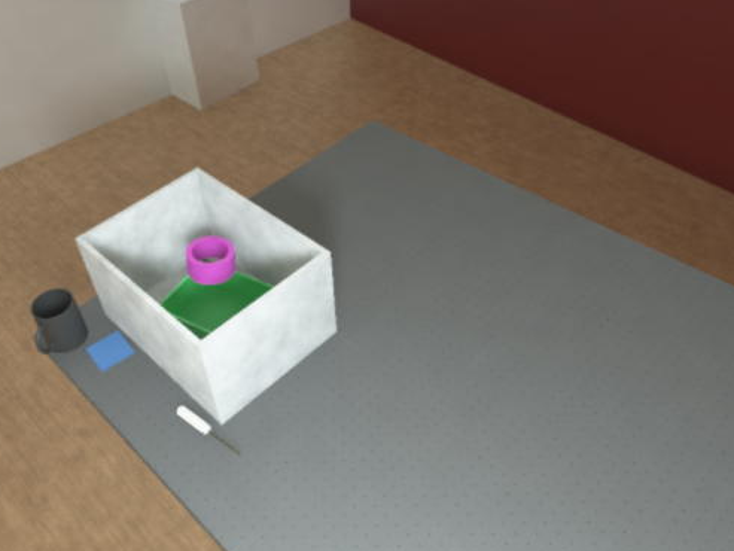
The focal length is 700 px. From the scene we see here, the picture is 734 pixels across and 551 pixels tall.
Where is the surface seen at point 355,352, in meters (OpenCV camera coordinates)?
(-0.025, 0.150, 1.389)

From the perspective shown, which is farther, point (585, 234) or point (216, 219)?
point (585, 234)

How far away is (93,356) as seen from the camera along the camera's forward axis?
4.532 feet

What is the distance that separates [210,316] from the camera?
4.764 feet

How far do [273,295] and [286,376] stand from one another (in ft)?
0.711

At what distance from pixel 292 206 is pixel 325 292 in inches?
17.72

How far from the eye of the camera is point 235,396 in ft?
4.149

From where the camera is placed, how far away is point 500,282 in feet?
4.976

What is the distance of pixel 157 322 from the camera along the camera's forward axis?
47.82 inches

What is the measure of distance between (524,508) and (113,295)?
2.715 ft

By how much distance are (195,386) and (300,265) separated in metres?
0.301

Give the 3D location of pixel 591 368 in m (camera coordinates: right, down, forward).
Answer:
(0.412, 0.171, 1.356)

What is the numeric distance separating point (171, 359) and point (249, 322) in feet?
0.651

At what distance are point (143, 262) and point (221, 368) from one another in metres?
0.403

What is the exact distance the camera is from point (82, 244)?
1299mm

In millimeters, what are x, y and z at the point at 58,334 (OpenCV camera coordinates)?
(-614, 118, 1355)

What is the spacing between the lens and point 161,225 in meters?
1.453

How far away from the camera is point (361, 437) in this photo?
49.40 inches

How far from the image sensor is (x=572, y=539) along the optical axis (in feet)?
3.699
